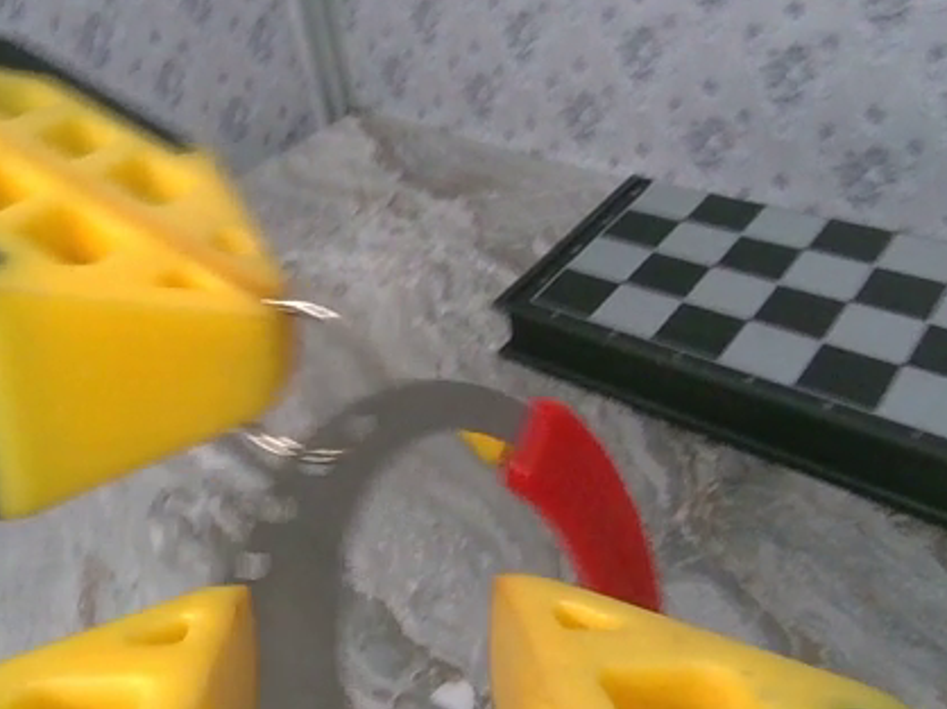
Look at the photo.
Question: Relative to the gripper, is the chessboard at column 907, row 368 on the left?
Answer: nope

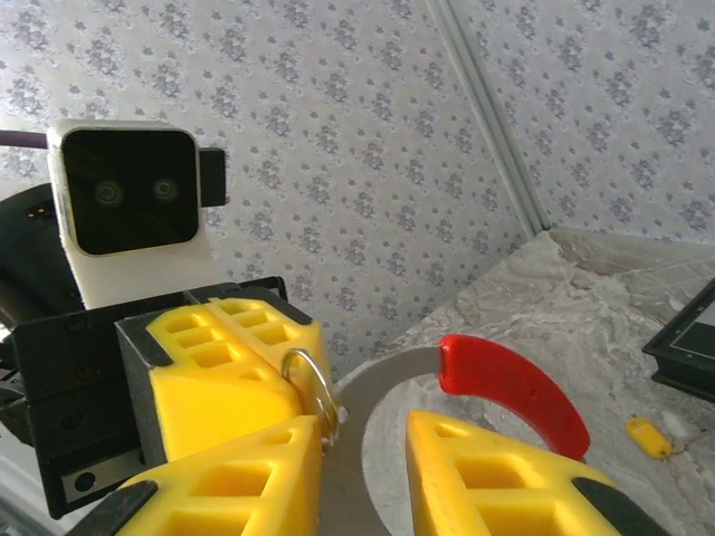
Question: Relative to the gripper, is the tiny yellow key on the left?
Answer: nope

